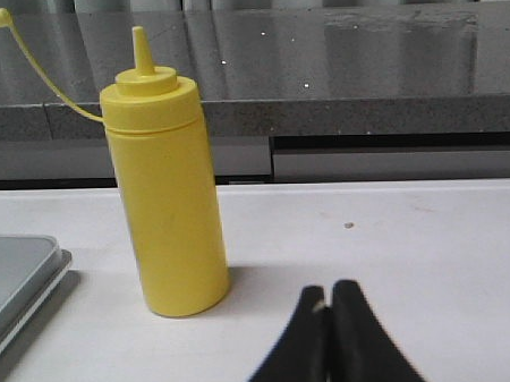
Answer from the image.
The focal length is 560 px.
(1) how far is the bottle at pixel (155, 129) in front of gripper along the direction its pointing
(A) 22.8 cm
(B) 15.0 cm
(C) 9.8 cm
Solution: (A)
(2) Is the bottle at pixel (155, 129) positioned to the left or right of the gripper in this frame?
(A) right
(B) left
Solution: (B)
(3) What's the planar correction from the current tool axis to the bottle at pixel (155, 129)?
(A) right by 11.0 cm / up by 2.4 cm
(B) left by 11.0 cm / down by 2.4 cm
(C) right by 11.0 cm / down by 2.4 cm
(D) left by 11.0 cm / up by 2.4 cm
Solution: (B)
